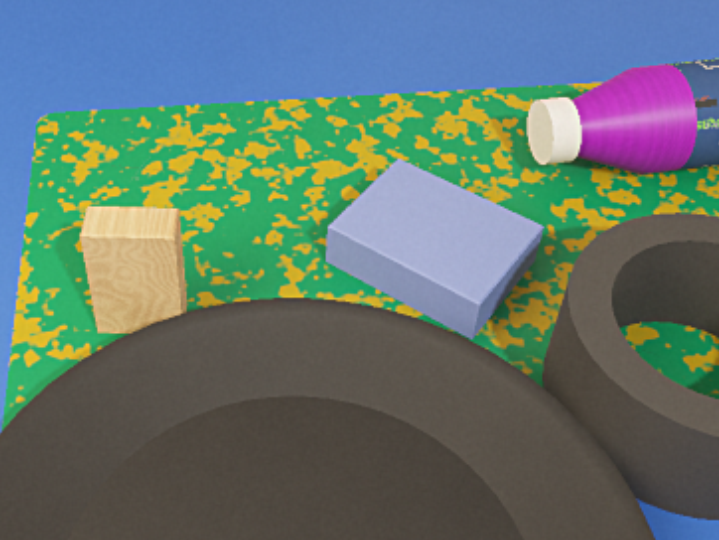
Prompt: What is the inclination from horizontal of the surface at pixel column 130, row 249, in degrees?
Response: Approx. 90 degrees.

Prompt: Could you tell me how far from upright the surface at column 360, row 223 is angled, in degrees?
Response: Approx. 90 degrees.

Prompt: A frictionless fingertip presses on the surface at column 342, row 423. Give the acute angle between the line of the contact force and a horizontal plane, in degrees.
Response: Approx. 90 degrees.

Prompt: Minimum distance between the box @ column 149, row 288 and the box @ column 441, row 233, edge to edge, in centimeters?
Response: Approx. 6.4 cm.

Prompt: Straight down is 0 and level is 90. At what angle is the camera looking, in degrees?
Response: Approx. 43 degrees.

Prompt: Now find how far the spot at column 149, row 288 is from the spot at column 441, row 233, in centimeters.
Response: Approx. 12.5 cm.

